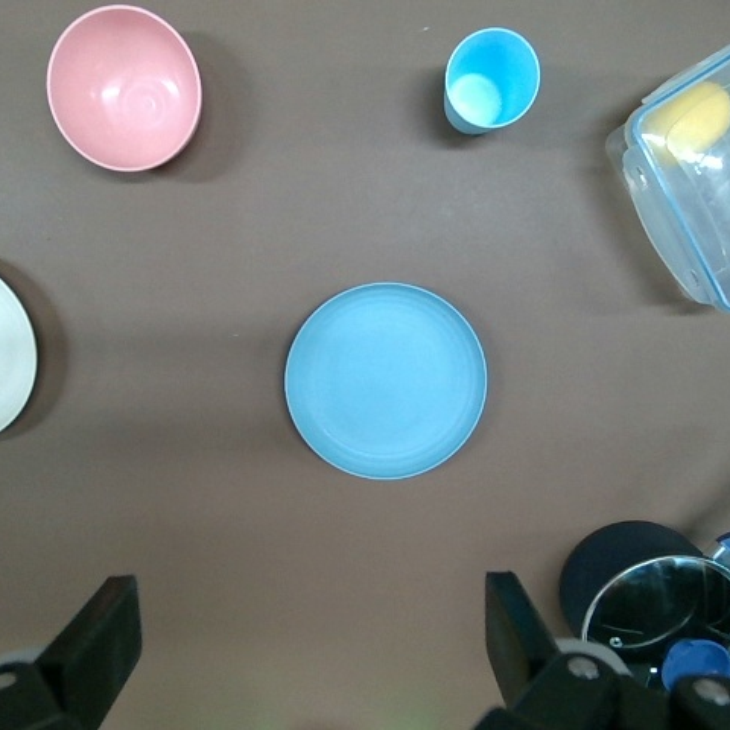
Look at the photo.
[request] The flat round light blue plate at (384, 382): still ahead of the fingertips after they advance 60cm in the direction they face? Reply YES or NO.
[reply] NO
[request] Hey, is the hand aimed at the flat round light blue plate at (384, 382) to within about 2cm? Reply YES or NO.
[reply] NO
